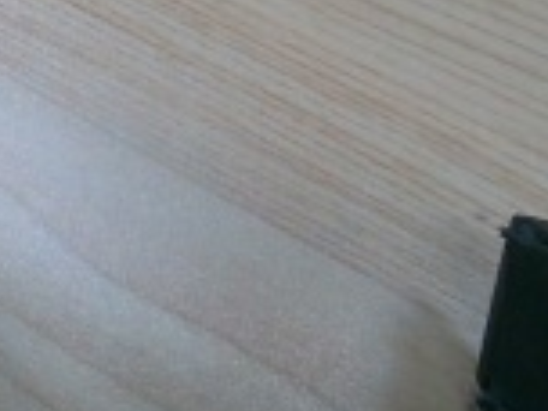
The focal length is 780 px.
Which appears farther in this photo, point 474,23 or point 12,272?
point 474,23

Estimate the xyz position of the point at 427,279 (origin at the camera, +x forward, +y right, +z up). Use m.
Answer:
(0.117, 0.021, -0.010)

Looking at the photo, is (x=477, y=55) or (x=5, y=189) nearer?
(x=5, y=189)

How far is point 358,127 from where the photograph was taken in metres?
0.127

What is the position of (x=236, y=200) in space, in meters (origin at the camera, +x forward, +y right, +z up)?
(0.117, -0.006, 0.001)

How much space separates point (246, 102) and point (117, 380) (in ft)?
0.162

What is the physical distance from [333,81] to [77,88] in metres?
0.041

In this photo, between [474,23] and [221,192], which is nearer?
[221,192]

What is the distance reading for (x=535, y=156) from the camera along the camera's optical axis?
0.429ft

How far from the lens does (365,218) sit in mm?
120

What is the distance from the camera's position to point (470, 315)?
11.5cm

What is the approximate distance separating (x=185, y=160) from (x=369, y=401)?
43 mm

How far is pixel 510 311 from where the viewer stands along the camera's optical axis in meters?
0.093

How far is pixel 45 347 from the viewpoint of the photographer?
0.100 m

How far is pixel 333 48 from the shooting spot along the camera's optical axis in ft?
0.441

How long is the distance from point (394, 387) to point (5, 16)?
84mm

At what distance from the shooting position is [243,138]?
122mm

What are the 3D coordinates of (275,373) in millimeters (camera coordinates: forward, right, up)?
(105, 0, -22)

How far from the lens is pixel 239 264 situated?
0.112 m

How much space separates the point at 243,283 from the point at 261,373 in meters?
0.013
